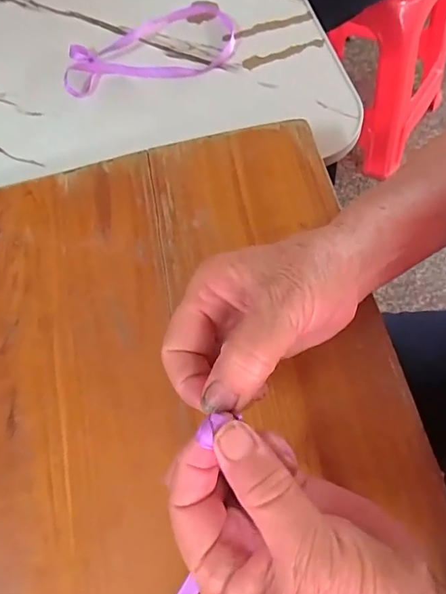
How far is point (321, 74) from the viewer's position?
0.455m

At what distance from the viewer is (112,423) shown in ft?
1.003

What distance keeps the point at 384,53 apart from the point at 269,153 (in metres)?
0.769

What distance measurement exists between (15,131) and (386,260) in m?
0.427

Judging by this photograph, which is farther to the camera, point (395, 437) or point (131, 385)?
point (131, 385)

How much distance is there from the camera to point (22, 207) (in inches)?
15.30

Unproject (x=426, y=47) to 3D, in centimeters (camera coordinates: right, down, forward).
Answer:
(50.4, -61.9, 106.9)

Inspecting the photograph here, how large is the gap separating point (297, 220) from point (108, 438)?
20.6 cm

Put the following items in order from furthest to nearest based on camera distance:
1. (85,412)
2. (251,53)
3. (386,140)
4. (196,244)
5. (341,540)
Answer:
1. (386,140)
2. (251,53)
3. (196,244)
4. (85,412)
5. (341,540)

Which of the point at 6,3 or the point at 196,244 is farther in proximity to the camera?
the point at 6,3

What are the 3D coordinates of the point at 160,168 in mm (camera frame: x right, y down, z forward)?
(-52, -110, 383)

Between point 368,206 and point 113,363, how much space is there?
0.198 metres

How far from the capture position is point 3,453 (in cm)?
30.9

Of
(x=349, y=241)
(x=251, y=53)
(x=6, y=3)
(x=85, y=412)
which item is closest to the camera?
(x=349, y=241)

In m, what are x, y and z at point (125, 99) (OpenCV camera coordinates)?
(-0.104, -0.214, 0.486)

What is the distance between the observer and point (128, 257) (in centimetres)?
35.4

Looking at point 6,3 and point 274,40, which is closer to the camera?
point 274,40

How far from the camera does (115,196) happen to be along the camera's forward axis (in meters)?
0.378

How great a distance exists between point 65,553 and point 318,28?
1.736 feet

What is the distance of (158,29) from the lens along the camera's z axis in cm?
51.7

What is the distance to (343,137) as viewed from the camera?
41.9cm

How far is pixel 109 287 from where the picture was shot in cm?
34.4

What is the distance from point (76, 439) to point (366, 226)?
0.228 metres
